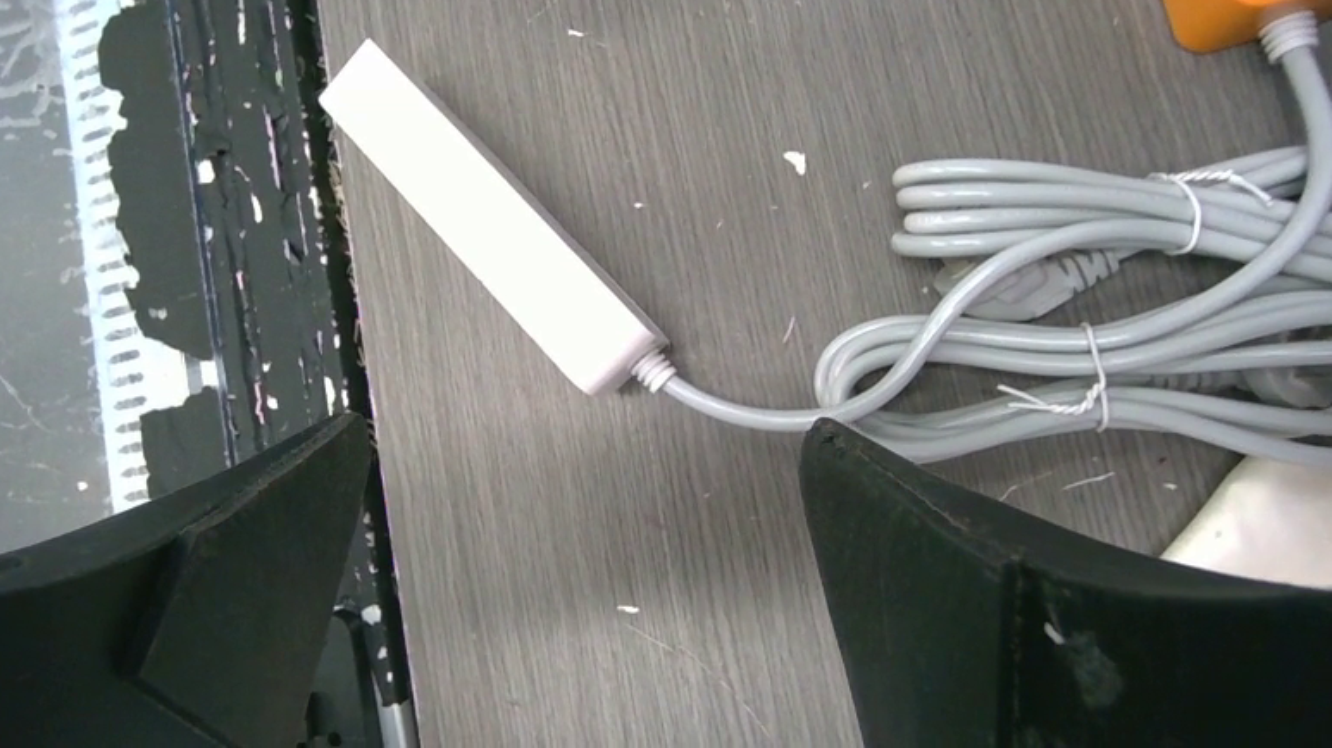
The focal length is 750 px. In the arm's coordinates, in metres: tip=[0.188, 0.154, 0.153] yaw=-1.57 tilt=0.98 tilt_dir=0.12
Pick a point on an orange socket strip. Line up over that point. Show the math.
Orange socket strip: at (1217, 2)
Spot straight below the gripper: (650, 424)
Offset right in the picture ≈ 0.187 m
Offset up in the picture ≈ 0.133 m
Picture right, in the arm's axes = (cos(yaw), sin(yaw)) = (cos(-1.57), sin(-1.57)) = (0.001, -1.000)
Picture up, in the arm's axes = (-sin(yaw), cos(yaw)) = (1.000, 0.001)
Move = offset right · picture right + offset up · picture up = 0.187 · (0.001, -1.000) + 0.133 · (1.000, 0.001) = (0.133, -0.187) m
New position = tip + move = (0.188, 0.154) + (0.133, -0.187) = (0.321, -0.033) m
Length of the move = √(0.133² + (-0.187)²) = 0.229 m
Lined up to begin with (within 0.02 m)? 0.229 ≥ 0.02, so no
